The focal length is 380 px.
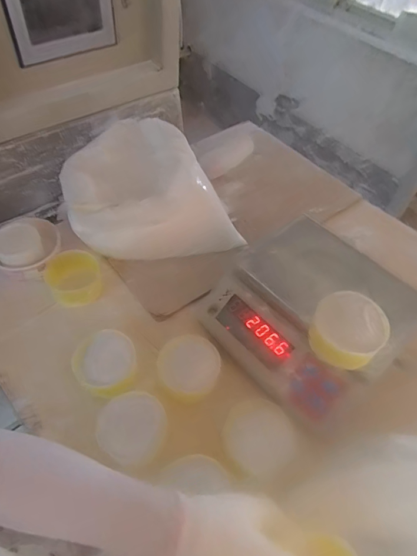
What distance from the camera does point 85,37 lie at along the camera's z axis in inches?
25.33

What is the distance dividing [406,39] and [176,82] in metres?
1.25

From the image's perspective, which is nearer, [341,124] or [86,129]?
[86,129]

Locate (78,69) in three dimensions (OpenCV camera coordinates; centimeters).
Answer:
(-23.5, -37.6, 68.5)

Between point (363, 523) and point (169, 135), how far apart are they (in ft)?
2.13

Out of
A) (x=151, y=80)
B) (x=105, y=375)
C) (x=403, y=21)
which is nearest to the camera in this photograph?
(x=105, y=375)

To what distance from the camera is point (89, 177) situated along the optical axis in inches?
25.29

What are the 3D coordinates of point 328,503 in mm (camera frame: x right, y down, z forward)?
(129, 244, 410)

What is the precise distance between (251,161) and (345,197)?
23.5cm

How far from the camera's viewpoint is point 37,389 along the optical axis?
0.57 meters

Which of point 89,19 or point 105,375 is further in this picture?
point 89,19

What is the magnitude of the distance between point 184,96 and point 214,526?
2677 mm

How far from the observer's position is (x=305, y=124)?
2182 millimetres

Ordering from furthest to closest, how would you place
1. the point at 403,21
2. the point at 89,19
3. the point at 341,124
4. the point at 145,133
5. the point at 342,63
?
1. the point at 341,124
2. the point at 342,63
3. the point at 403,21
4. the point at 145,133
5. the point at 89,19

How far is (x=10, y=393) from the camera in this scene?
568mm

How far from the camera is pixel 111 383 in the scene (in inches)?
21.02

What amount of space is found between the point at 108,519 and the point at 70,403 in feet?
0.88

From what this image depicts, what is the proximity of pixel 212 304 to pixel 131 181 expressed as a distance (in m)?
0.27

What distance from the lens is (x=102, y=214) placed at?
1.922 feet

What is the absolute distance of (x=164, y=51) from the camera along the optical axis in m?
0.78

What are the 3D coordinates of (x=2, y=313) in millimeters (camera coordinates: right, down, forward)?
(-346, 59, 636)

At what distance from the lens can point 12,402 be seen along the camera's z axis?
560mm

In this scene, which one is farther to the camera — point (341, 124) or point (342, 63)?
point (341, 124)
